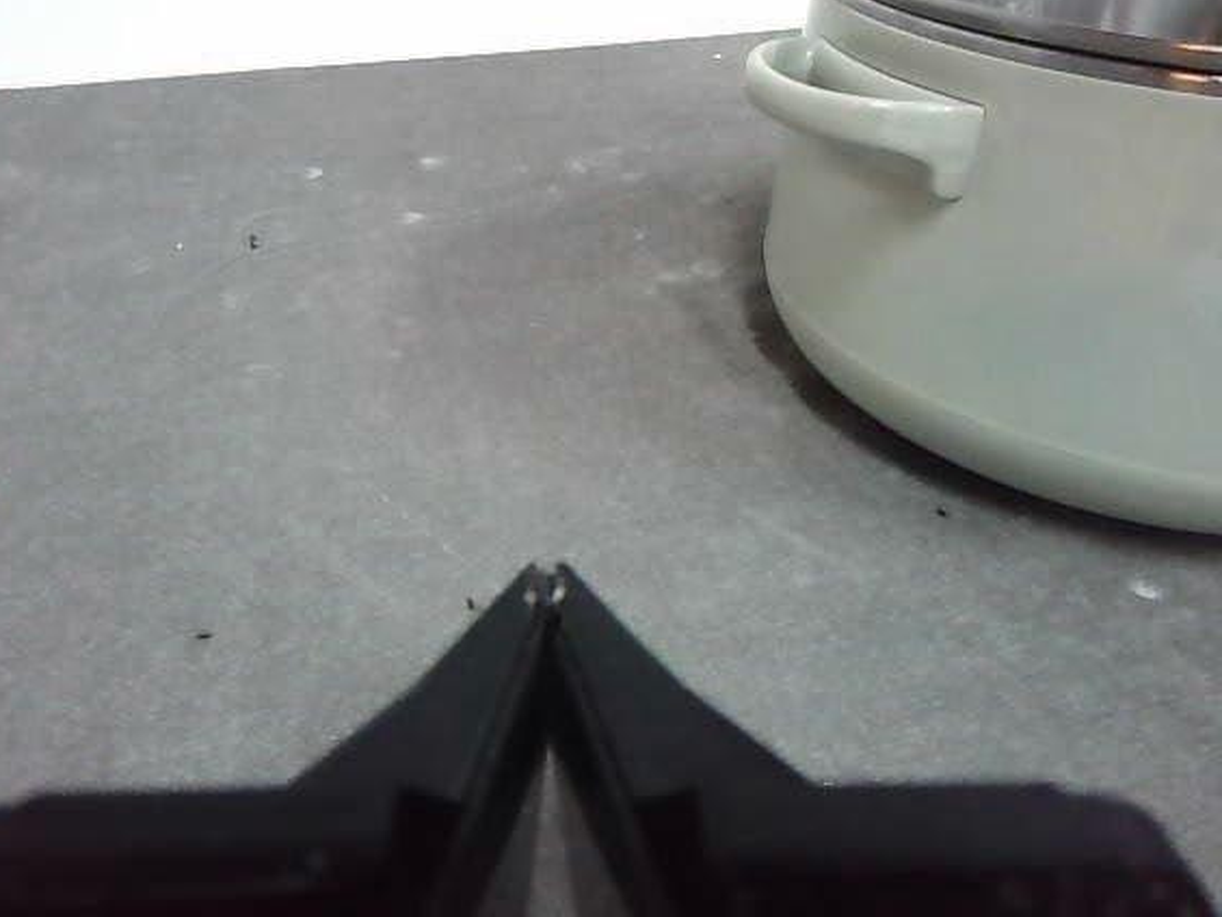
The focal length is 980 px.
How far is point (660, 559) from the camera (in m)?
0.286
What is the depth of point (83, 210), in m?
0.495
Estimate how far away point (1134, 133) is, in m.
0.221
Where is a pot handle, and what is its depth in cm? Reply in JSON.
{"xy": [864, 104], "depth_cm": 24.5}
